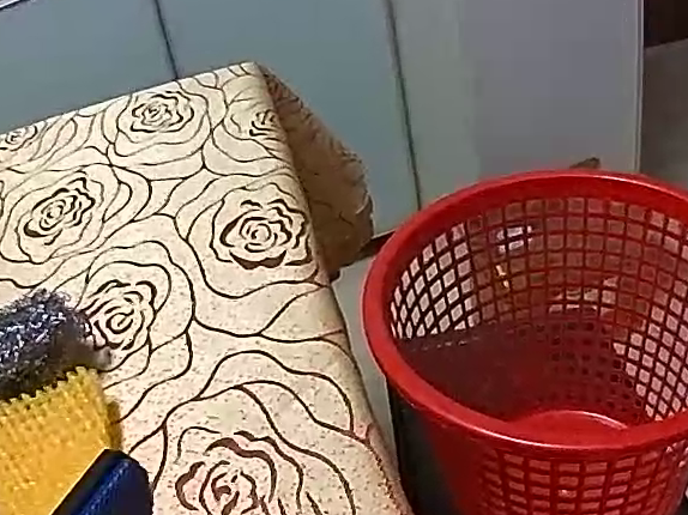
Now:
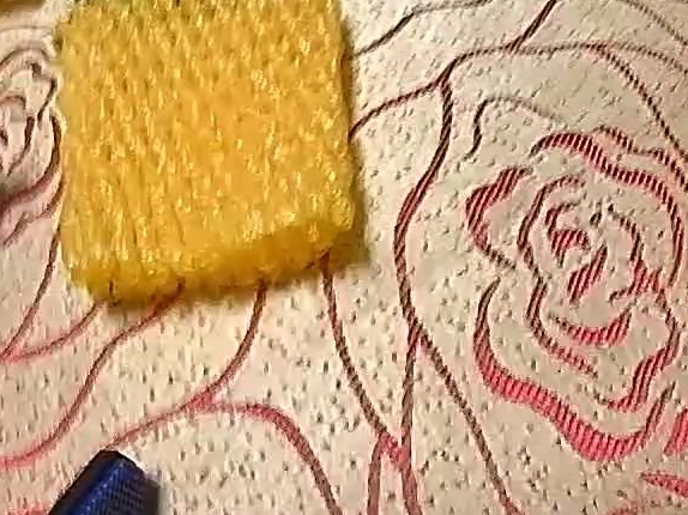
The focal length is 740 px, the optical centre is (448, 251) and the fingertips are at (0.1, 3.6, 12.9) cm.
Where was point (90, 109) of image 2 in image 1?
out of view
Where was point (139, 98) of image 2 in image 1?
[20, 462]
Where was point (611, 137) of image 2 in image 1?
[243, 435]
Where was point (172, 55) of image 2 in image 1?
[31, 438]
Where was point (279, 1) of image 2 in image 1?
[73, 403]
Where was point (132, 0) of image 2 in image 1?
[6, 411]
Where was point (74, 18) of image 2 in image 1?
out of view
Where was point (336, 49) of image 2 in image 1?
[104, 422]
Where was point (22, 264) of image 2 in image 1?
out of view
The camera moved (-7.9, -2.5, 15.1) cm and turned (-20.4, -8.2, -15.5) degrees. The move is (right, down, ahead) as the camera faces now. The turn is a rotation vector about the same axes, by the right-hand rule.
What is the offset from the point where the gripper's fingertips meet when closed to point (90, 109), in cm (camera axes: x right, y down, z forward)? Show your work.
In image 1: out of view, so can't triangulate
Depth: about 13.6 cm
Right of the camera: about -7.3 cm
Down from the camera: about -2.9 cm
Offset = (right, down, depth) - fingertips = (-7.3, -2.9, 13.6) - (0.1, 3.6, 12.9) = (-7.4, -6.5, 0.7) cm
Between the fingers? no
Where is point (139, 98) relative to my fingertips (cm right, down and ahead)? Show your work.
In image 1: (20, 462)
Lens distortion: too large to triangulate
Depth: about 13.8 cm
Right of the camera: about -6.2 cm
Down from the camera: about -3.1 cm
Offset = (right, down, depth) - fingertips = (-6.2, -3.1, 13.8) - (0.1, 3.6, 12.9) = (-6.3, -6.7, 0.9) cm
Between the fingers? no
